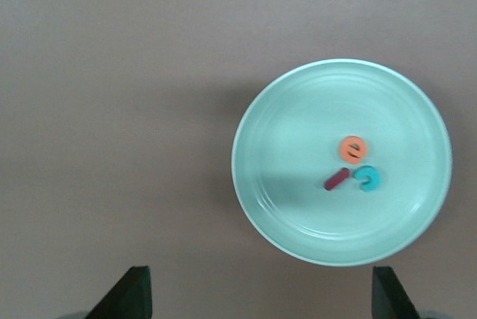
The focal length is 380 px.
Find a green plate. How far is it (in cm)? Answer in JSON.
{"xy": [293, 147], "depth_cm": 35.9}
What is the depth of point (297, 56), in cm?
34.5
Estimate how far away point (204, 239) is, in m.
0.39
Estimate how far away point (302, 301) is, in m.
0.40
